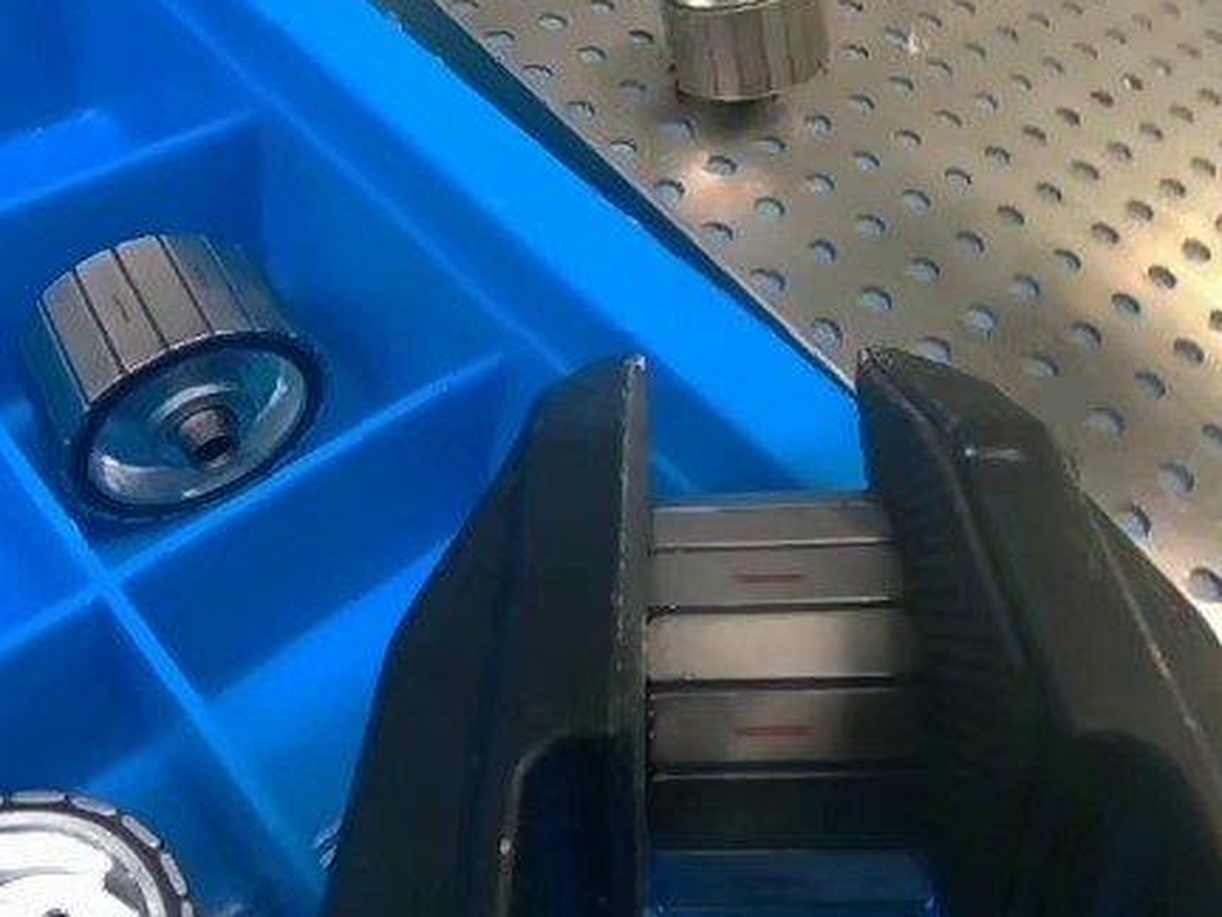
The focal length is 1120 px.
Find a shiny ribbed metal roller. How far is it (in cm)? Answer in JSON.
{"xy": [176, 377], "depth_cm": 13.4}
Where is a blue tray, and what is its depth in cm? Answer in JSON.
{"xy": [171, 89], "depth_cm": 16.8}
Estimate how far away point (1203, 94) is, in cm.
29.5
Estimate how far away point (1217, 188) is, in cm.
26.4
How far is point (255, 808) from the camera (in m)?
0.091
